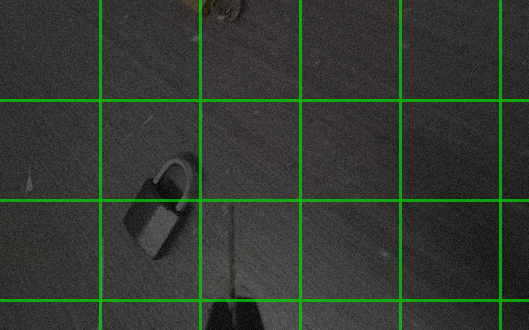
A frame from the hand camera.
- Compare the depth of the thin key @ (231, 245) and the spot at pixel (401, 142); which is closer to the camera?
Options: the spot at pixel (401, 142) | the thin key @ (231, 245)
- the spot at pixel (401, 142)
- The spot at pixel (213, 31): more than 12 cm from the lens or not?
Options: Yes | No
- Yes
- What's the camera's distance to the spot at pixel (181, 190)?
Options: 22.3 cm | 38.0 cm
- 22.3 cm
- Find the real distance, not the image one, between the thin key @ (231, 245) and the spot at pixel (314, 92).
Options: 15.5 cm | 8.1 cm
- 8.1 cm
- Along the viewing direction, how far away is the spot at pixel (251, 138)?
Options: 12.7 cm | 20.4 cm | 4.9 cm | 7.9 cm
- 20.4 cm
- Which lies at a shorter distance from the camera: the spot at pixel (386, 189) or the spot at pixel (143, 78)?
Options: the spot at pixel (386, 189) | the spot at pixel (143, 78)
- the spot at pixel (386, 189)
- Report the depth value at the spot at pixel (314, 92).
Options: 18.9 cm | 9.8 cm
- 18.9 cm
